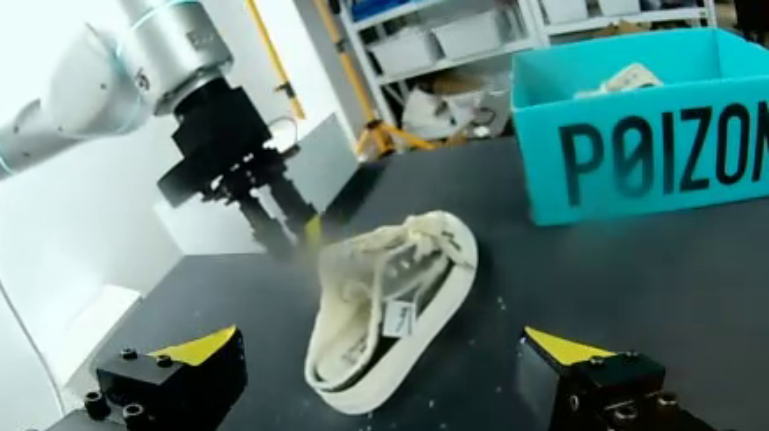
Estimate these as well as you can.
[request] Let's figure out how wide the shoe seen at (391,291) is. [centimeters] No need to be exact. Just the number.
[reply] 14
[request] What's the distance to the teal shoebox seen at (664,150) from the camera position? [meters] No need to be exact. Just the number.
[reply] 0.32
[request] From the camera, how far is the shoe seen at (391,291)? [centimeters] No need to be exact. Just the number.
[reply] 34
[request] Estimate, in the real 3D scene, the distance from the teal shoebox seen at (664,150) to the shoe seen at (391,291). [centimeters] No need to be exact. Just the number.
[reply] 33
